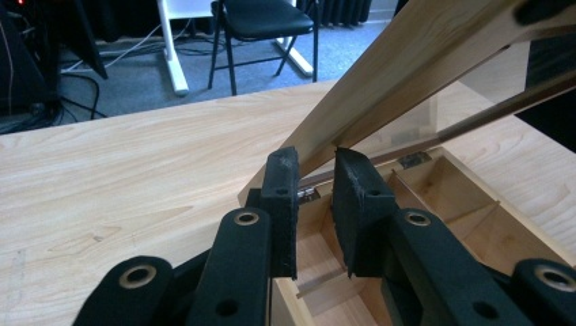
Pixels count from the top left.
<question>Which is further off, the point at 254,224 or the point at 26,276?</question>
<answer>The point at 26,276.</answer>
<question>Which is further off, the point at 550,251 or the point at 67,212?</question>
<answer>The point at 67,212.</answer>
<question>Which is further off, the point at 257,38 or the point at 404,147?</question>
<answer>The point at 257,38.</answer>
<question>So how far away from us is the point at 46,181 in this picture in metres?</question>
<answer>0.329 metres.</answer>
